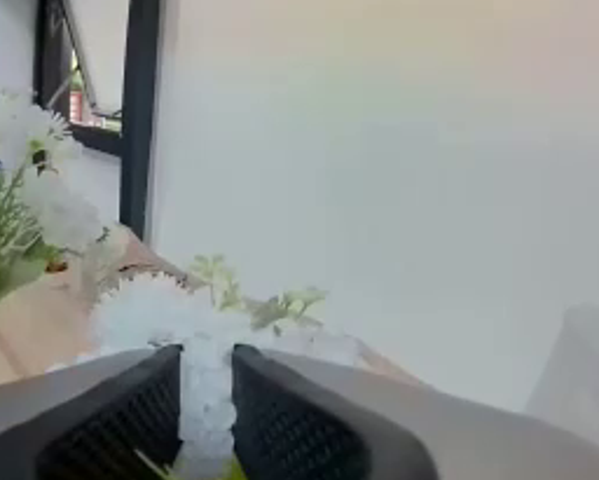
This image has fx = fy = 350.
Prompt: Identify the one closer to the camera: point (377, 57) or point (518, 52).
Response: point (518, 52)

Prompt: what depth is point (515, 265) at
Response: 31.0 in

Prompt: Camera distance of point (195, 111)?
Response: 41.6 in

